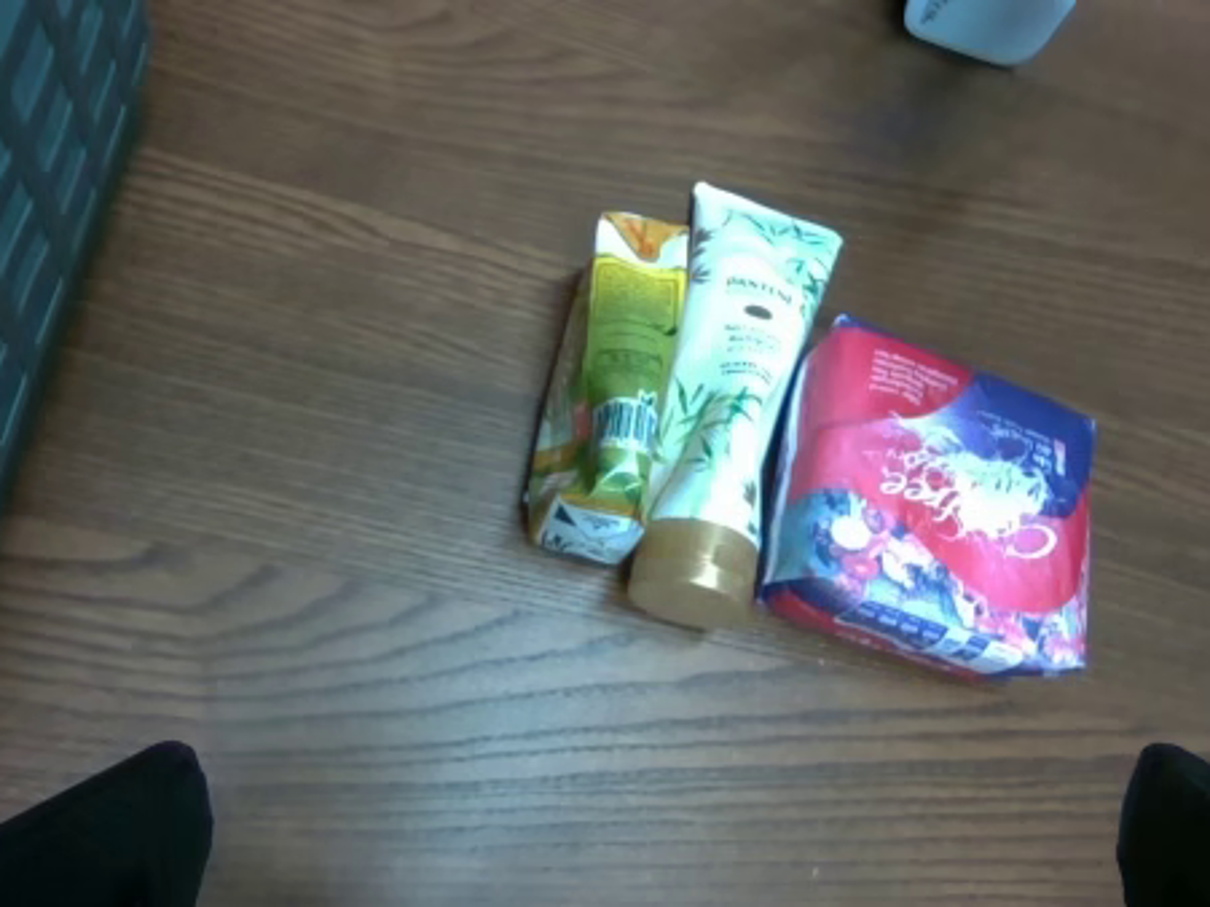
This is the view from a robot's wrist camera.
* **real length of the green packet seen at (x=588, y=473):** 13.9 cm
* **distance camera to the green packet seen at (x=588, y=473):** 31.0 cm
